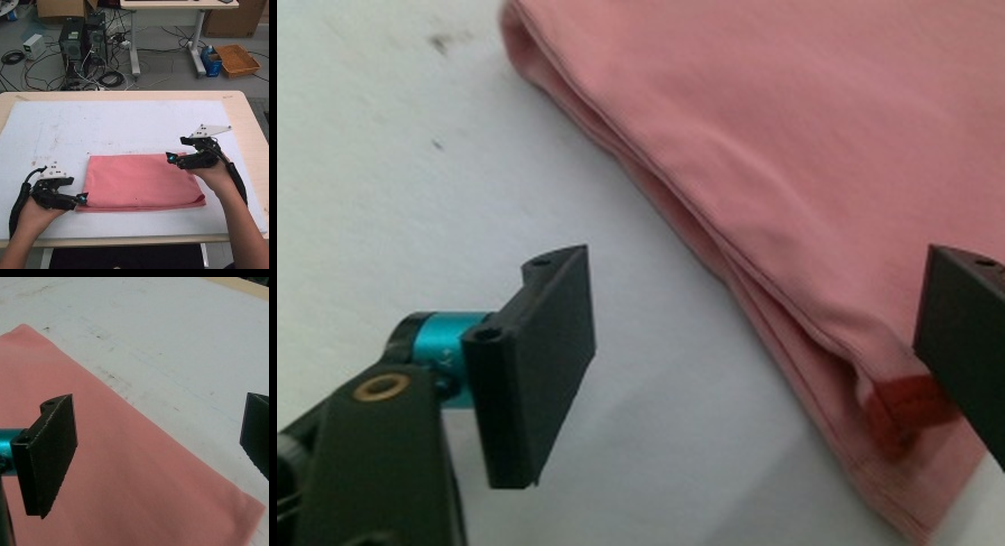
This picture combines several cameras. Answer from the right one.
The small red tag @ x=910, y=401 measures sixteen millimetres across.
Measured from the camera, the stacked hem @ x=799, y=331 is one hundred four millimetres away.
